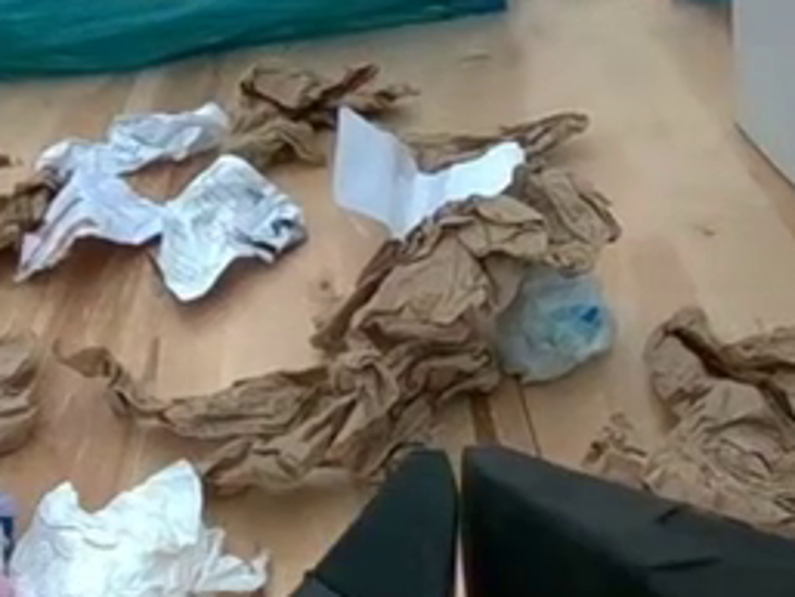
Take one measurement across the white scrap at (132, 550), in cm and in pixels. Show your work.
True size ≈ 6.5 cm
Edge pixels: (11, 573), (221, 534)
Apparent size = √((221 − 11)² + (573 − 534)²) = 214 px
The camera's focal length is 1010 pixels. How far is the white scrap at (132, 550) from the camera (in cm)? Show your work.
Depth = focal length × true size / apparent size = 1010 × 6.5 / 214 = 30.7 cm
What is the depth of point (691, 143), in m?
0.454
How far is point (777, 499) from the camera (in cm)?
24.2
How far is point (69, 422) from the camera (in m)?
0.370
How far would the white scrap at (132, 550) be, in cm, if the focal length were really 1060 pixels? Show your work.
Depth = focal length × true size / apparent size = 1060 × 6.5 / 214 = 32.2 cm
